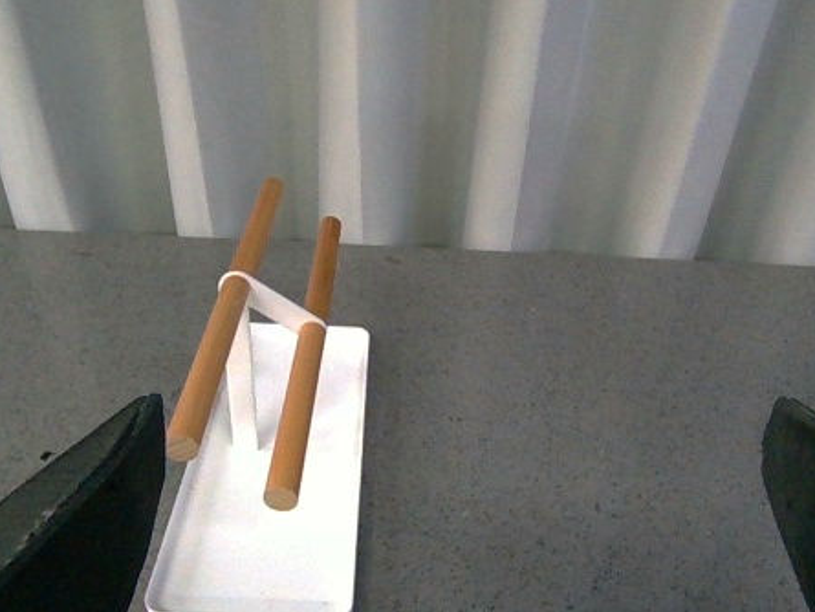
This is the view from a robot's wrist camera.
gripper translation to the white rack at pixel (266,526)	80 millimetres to the left / 266 millimetres down / 212 millimetres forward
